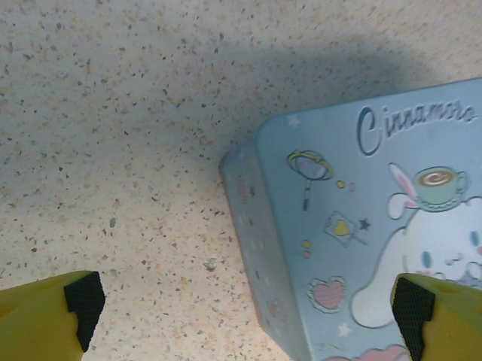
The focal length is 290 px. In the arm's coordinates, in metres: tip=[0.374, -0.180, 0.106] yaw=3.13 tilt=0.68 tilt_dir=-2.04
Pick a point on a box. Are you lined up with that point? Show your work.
Box: at (355, 195)
Spot straight below the gripper: (194, 253)
Gap right in the picture ≈ 0.058 m
Gap up in the picture ≈ 0.033 m
Picture right, in the arm's axes = (cos(yaw), sin(yaw)) = (cos(3.13), sin(3.13)) = (-1.000, 0.012)
Picture up, in the arm's axes = (-sin(yaw), cos(yaw)) = (-0.012, -1.000)
Move = gap right × picture right + gap up × picture up = 0.058 × (-1.000, 0.012) + 0.033 × (-0.012, -1.000) = (-0.058, -0.032) m
New position = tip + move = (0.374, -0.180) + (-0.058, -0.032) = (0.316, -0.212) m
Distance to move = √((-0.058)² + (-0.032)²) = 0.066 m
Lined up (within 0.02 m)? 0.066 ≥ 0.02, so no
